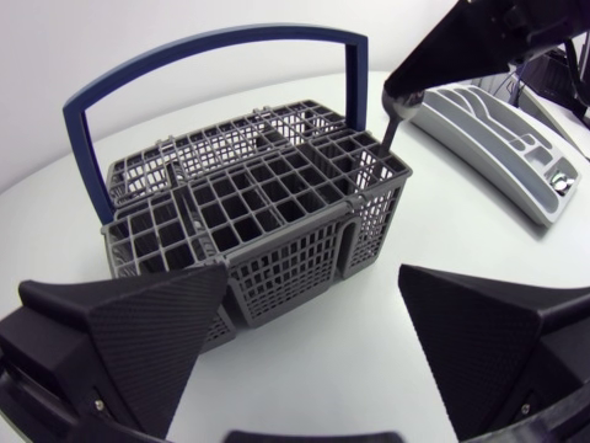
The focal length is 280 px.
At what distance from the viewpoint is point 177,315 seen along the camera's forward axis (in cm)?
7.0

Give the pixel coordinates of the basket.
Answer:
(252, 209)

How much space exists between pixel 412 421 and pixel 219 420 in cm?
15.7

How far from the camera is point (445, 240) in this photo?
0.980 feet

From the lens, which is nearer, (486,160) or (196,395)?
(196,395)

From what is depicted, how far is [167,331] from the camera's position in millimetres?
65

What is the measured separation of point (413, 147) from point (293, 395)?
40.8cm

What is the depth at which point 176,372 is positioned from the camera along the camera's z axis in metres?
0.07

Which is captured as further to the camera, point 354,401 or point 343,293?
point 343,293

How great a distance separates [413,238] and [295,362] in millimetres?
191

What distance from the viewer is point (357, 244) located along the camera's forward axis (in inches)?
9.09

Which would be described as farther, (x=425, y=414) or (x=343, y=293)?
(x=343, y=293)

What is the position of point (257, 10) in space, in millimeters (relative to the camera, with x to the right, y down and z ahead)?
(-90, -451, 472)

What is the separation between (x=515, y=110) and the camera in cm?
60.3

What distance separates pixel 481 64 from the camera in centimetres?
10.5

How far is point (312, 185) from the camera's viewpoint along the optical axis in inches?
7.88

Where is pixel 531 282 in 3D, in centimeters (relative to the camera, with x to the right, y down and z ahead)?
(28.9, 8.3, 24.6)

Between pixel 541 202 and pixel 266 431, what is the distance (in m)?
0.50
